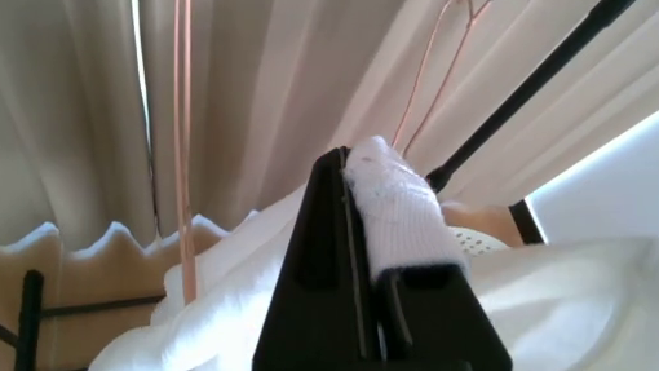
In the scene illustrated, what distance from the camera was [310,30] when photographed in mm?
803

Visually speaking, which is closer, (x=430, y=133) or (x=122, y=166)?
(x=122, y=166)

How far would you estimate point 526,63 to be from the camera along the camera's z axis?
3.181 ft

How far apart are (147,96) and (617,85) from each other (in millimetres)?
1174

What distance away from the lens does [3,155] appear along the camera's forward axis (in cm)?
88.6

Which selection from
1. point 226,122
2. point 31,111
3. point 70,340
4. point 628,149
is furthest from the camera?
point 628,149

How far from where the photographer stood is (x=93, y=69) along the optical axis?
75.3 centimetres

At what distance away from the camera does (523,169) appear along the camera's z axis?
155.1 centimetres

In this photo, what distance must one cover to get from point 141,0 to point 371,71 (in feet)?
1.48

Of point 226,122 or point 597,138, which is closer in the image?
point 226,122

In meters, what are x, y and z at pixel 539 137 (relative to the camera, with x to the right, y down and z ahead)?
(0.664, -0.152, 1.345)

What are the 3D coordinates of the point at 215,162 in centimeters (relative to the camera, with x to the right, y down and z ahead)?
(-29.6, -6.1, 109.5)

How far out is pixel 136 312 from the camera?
122.4 centimetres

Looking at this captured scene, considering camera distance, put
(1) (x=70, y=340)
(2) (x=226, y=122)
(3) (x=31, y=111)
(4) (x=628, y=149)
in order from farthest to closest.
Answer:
(4) (x=628, y=149)
(1) (x=70, y=340)
(2) (x=226, y=122)
(3) (x=31, y=111)

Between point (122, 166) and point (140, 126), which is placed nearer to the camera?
point (140, 126)

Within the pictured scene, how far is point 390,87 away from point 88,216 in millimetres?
867

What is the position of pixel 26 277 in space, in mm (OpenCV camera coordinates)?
(-849, 258, 1168)

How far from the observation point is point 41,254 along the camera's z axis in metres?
1.23

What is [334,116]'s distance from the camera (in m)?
0.99

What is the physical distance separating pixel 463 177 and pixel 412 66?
68.2 cm

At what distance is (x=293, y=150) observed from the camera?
1.14 metres

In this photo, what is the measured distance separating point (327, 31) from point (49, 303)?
1061 millimetres

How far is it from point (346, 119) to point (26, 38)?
2.080 ft
